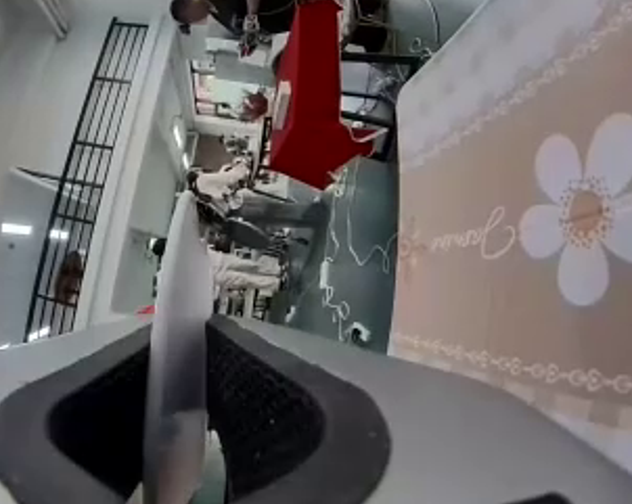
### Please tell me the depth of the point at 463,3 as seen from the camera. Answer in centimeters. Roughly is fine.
Approximately 124 centimeters.

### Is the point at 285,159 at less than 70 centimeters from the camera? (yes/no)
No.

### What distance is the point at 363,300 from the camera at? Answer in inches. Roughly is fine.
Estimated at 86 inches.

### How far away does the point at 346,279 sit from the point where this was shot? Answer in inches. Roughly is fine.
Looks like 98 inches.

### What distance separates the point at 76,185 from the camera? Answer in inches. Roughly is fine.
It's roughly 158 inches from the lens.

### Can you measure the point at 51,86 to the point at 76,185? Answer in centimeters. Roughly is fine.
Roughly 197 centimeters.

